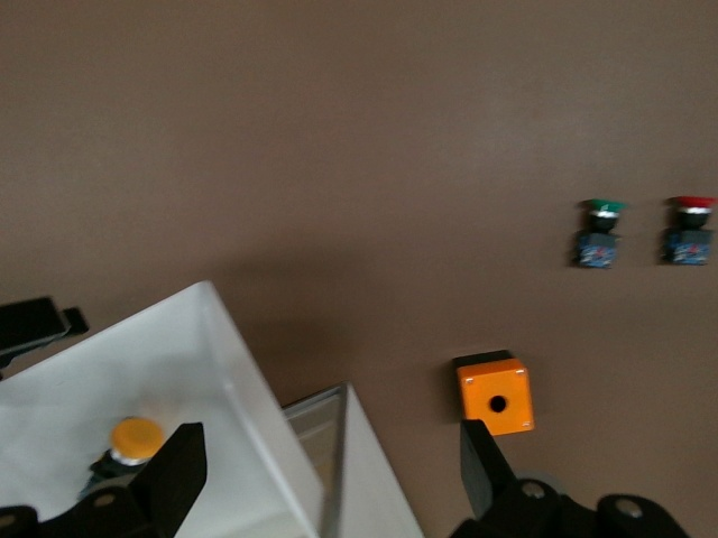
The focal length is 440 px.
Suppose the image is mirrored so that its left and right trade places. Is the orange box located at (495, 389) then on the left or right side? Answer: left
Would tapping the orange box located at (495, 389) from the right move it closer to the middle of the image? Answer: yes
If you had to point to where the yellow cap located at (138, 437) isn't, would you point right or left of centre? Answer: right
